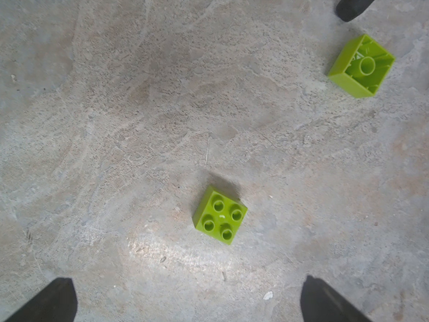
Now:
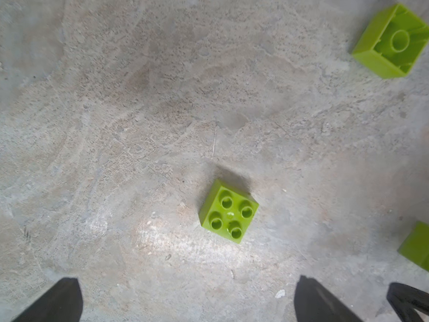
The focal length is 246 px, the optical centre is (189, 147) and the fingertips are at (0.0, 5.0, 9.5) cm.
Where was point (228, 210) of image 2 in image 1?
[219, 213]
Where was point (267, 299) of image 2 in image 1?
[256, 300]
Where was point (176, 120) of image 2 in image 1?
[173, 131]
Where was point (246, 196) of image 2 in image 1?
[236, 201]
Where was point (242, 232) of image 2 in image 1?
[232, 234]
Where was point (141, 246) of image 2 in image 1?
[138, 249]
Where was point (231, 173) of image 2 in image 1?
[222, 180]
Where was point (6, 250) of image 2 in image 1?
[8, 251]
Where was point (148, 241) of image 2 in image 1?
[144, 243]
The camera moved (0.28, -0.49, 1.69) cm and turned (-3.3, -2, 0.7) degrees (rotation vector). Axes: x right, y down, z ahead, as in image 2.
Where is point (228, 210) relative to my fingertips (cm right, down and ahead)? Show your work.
Same point in image 1: (219, 213)
Lens distortion: small
Without the rotation = (219, 213) rotated by (3.3, 2, -0.7) degrees = (228, 198)
Parallax in y = 198 - 210 = -12 px
Pixels from centre = 198 - 147 = 51 px
Depth = (focal length · move down - pixels from centre · move ahead) / parallax = (246 · (-0.49) - 51 · 1.69) / (-12) = (-120.54 - 86.19) / (-12) = -206.73 / (-12) = 17.2 cm
Right of the camera ≈ 2.7 cm
Down from the camera ≈ 4.1 cm
Offset = (right, down, depth) - fingertips = (2.7, 4.1, 17.2) - (0.0, 5.0, 9.5) = (2.7, -0.9, 7.7) cm
Is that point where the fingertips would close? no
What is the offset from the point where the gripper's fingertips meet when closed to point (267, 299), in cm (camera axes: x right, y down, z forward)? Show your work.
Same point in image 1: (256, 300)
Lens distortion: small
Without the rotation = (256, 300) rotated by (3.3, 2, -0.7) degrees = (265, 282)
Parallax in y = 282 - 299 = -17 px
Pixels from centre = 282 - 147 = 135 px
Depth = (focal length · move down - pixels from centre · move ahead) / parallax = (246 · (-0.49) - 135 · 1.69) / (-17) = (-120.54 - 228.15) / (-17) = -348.69 / (-17) = 20.5 cm
Right of the camera ≈ 6.5 cm
Down from the camera ≈ 11.8 cm
Offset = (right, down, depth) - fingertips = (6.5, 11.8, 20.5) - (0.0, 5.0, 9.5) = (6.5, 6.8, 11.0) cm
Is that point where the fingertips would close? no
